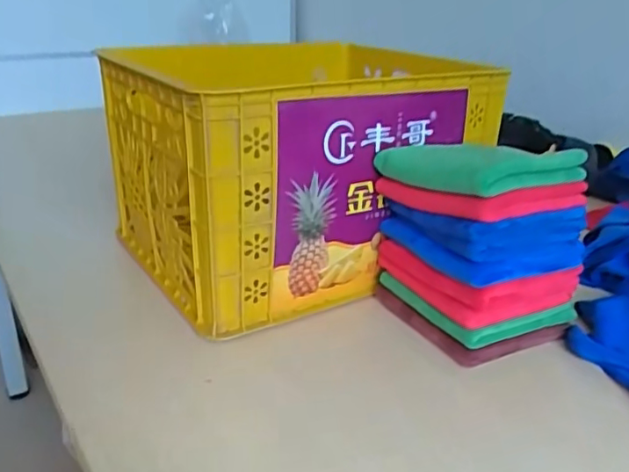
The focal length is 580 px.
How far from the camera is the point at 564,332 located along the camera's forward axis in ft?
2.397

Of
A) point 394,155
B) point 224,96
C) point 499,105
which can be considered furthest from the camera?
point 499,105

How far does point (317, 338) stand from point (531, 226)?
0.288 metres

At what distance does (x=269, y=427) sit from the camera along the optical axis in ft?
2.159

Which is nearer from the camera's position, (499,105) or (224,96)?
(224,96)

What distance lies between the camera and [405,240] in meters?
0.725

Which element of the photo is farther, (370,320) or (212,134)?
(370,320)

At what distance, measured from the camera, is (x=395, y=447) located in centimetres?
64.7

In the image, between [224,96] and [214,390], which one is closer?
[224,96]

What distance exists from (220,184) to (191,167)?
0.146ft

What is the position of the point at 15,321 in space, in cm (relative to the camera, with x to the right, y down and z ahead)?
(-91.2, 26.0, 176.5)

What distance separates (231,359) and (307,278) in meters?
0.143

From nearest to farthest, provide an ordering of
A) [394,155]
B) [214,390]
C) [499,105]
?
[214,390], [394,155], [499,105]

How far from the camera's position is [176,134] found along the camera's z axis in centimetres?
68.3

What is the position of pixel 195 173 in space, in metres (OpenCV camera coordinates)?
(-0.130, -0.068, 0.635)

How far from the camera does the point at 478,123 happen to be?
87.6 cm

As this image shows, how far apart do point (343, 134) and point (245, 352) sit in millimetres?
287

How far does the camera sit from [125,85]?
81.5 cm

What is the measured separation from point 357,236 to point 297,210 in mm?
108

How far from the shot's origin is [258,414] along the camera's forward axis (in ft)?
2.169

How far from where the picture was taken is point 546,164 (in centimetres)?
65.0

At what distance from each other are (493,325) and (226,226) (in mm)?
321

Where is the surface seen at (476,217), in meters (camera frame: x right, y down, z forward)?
(0.169, -0.019, 0.605)
